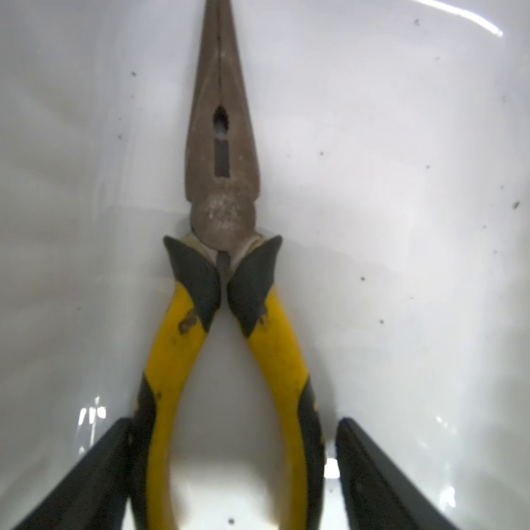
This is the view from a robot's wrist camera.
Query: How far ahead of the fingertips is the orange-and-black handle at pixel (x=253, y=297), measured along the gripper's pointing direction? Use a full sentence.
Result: The along-axis distance from the fingertips to the orange-and-black handle at pixel (x=253, y=297) works out to 0.6cm.
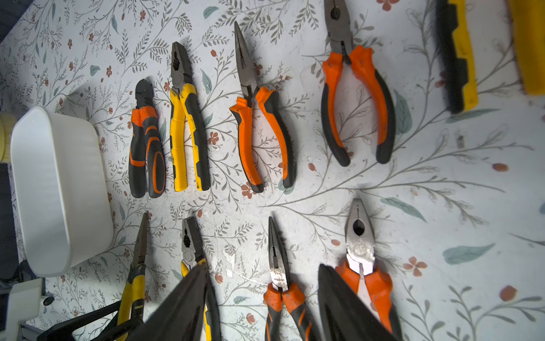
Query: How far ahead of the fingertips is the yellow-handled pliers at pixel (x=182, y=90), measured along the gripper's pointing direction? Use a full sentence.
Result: The along-axis distance from the fingertips to the yellow-handled pliers at pixel (x=182, y=90) works out to 18.7cm.
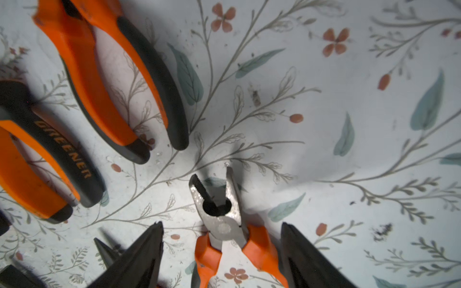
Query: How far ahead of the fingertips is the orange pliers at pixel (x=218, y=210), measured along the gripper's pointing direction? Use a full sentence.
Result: The along-axis distance from the fingertips to the orange pliers at pixel (x=218, y=210) works out to 1.8cm.
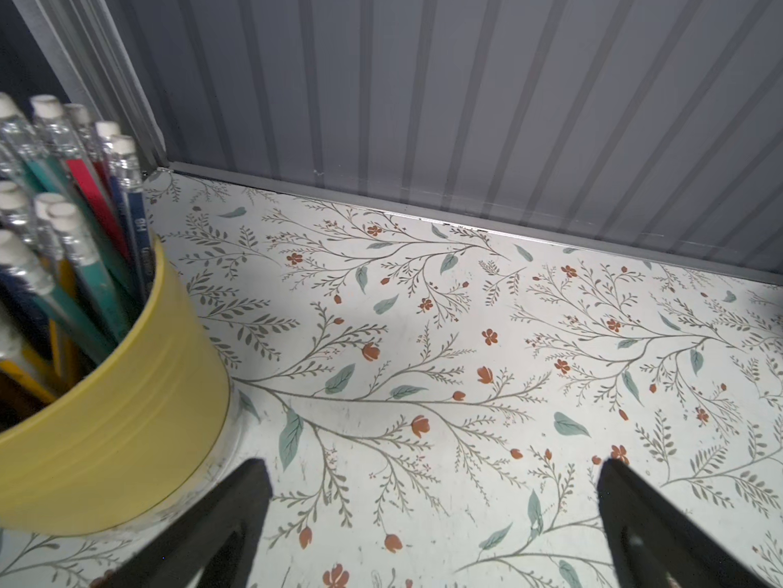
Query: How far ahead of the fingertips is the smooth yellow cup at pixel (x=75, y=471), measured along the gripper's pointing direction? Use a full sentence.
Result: The along-axis distance from the fingertips to the smooth yellow cup at pixel (x=75, y=471) works out to 2.3cm.
